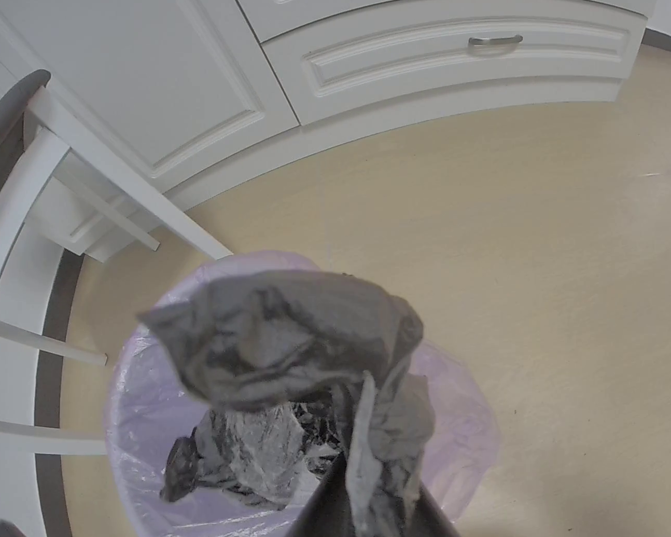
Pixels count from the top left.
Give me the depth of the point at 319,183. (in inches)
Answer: About 21.9 inches from the camera.
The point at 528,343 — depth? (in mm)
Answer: That's 294 millimetres.
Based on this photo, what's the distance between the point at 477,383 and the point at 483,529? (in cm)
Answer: Straight line: 19.5 centimetres.
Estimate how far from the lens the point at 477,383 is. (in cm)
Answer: Close to 29.6 centimetres.
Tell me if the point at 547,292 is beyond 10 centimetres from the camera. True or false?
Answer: true
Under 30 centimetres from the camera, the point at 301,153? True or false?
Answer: false
